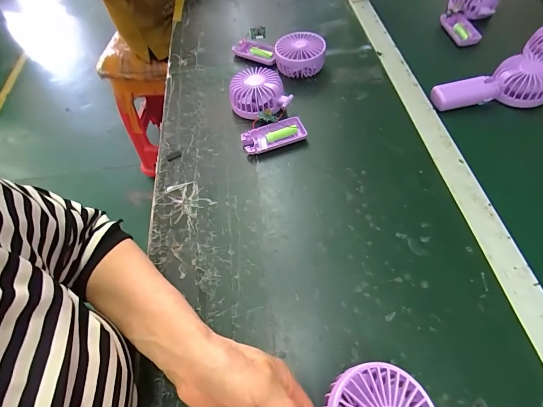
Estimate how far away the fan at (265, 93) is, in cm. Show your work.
Edges: (229, 94), (293, 95)
Physical size ≈ 10.3 cm
Apparent size = √((293 - 229)² + (95 - 94)²) = 64 px
Focal length ≈ 300 px
Depth = focal length · physical size / apparent size = 300 · 10.3 / 64 = 48.3 cm
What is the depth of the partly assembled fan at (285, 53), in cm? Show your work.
Edges: (231, 49), (326, 49)
Physical size ≈ 17.2 cm
Apparent size = 326 - 231 = 95 px
Depth = focal length · physical size / apparent size = 300 · 17.2 / 95 = 54.3 cm
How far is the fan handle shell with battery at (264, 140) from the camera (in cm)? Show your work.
Edges: (242, 146), (304, 126)
Physical size ≈ 9.8 cm
Apparent size = √((304 - 242)² + (146 - 126)²) = 65 px
Depth = focal length · physical size / apparent size = 300 · 9.8 / 65 = 45.2 cm
